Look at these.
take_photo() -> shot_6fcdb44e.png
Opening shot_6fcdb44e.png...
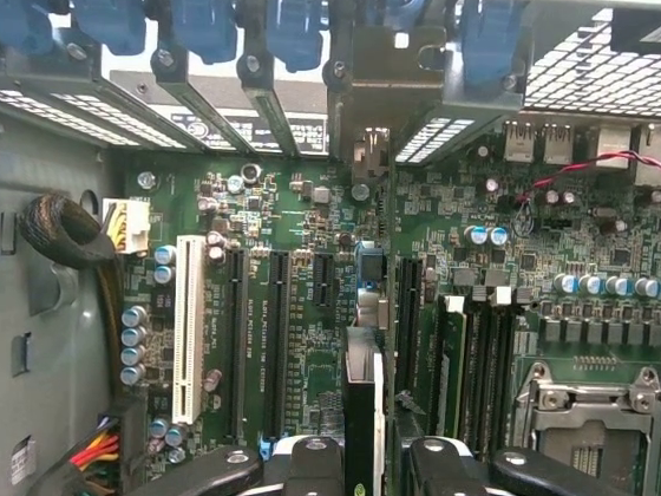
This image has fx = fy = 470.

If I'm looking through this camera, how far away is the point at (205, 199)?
About 21.9 cm.
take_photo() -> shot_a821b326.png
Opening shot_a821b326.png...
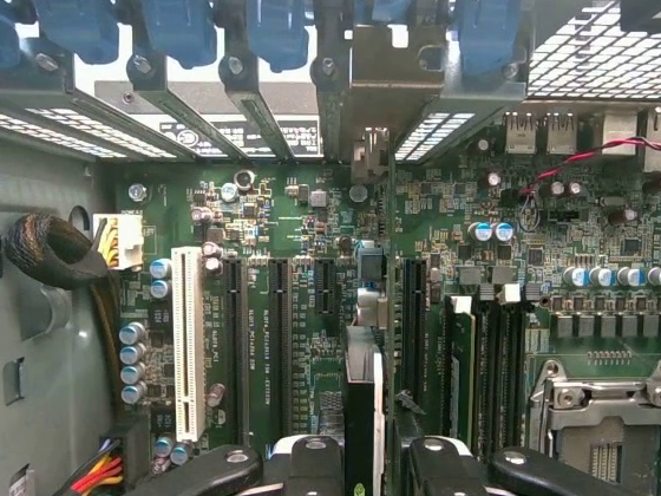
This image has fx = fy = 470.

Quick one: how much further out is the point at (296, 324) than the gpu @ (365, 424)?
About 9.4 cm.
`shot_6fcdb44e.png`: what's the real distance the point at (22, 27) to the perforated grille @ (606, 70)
About 15.2 cm.
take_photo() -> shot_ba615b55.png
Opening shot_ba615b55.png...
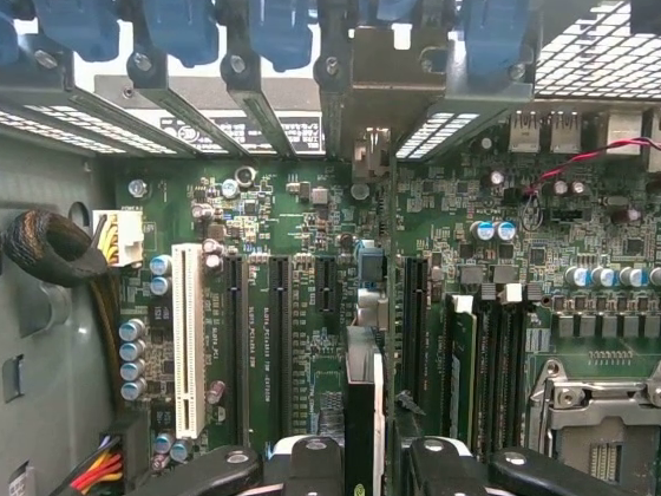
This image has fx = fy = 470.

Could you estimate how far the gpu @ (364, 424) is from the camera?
About 12.5 cm.
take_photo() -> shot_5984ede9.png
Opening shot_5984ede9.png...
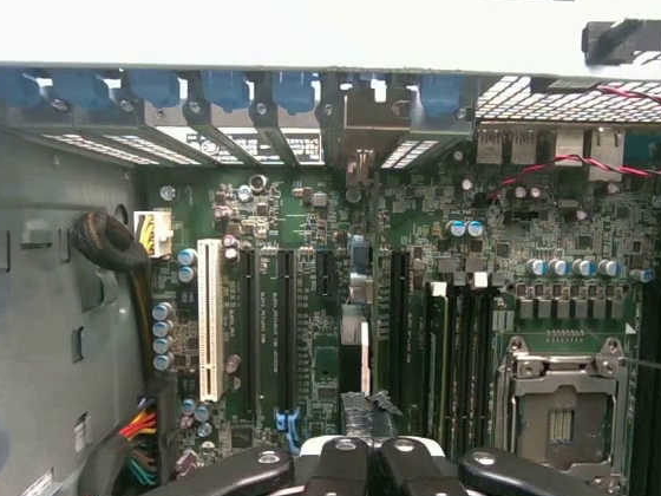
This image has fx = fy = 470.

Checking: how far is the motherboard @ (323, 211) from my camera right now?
About 25.4 cm.
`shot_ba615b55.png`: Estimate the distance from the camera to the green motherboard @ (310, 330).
About 21.5 cm.
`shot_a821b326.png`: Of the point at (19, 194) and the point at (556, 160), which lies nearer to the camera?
The point at (19, 194).
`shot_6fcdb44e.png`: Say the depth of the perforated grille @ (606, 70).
About 13.7 cm.
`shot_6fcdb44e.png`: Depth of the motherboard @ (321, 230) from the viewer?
About 22.1 cm.
